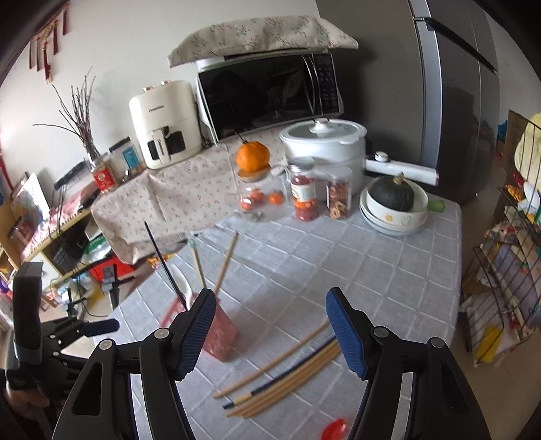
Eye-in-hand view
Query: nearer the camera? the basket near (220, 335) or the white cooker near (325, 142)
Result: The basket is the nearer one.
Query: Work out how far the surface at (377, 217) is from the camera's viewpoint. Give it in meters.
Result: The depth is 0.400 meters.
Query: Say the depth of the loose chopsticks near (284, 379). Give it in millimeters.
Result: Around 250 millimeters.
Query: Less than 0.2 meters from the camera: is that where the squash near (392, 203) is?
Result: no
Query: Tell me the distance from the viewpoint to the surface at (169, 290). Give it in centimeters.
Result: It's about 41.5 centimeters away.
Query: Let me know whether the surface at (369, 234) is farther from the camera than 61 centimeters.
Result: no
